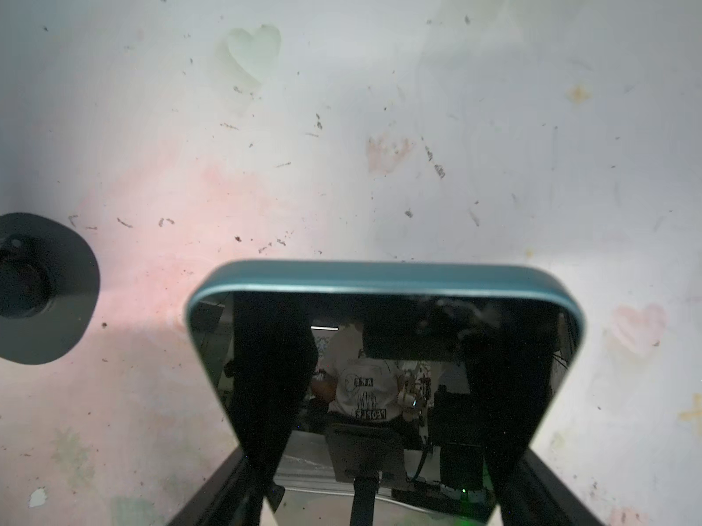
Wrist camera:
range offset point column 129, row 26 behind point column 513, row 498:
13.9 cm
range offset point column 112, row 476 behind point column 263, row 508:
11.8 cm
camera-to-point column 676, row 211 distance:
17.9 cm
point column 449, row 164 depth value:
18.7 cm
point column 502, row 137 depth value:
18.6 cm
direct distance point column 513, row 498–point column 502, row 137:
18.7 cm
